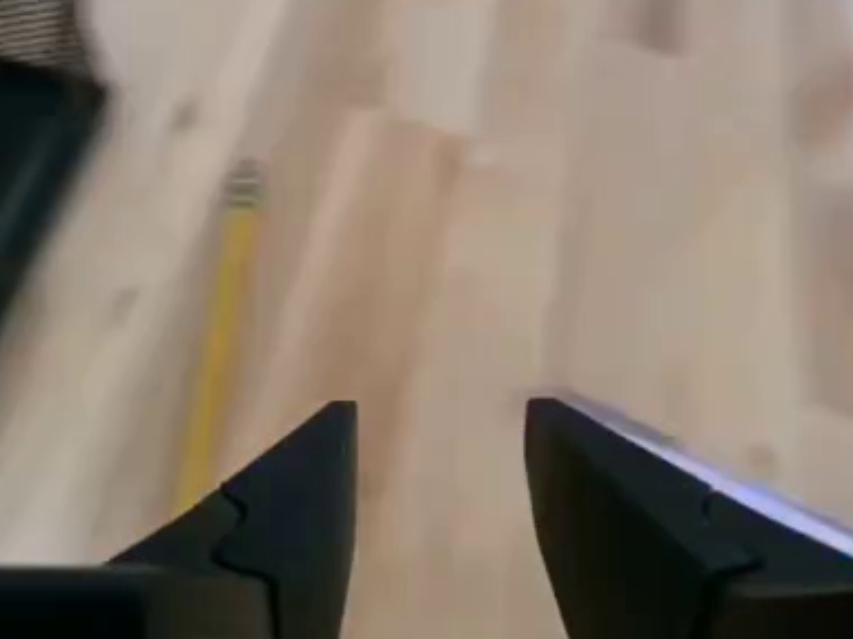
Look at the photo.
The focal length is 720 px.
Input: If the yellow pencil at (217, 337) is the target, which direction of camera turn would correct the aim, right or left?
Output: left
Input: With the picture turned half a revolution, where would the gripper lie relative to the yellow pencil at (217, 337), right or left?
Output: left
